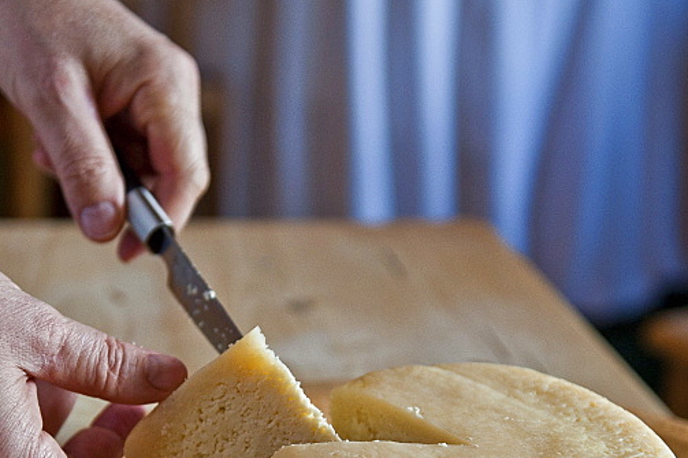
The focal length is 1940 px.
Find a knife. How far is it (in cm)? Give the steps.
Location: (177, 263)
Edge pixels: (116, 153), (227, 349)
Apparent size = sqrt((227 - 116)^2 + (349 - 153)^2) = 225 px
Physical size ≈ 9.2 cm
Depth = focal length * physical size / apparent size = 1940 * 9.2 / 225 = 79.3 cm
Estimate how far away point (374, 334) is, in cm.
92.3
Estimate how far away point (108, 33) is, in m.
0.843
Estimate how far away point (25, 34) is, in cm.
84.9
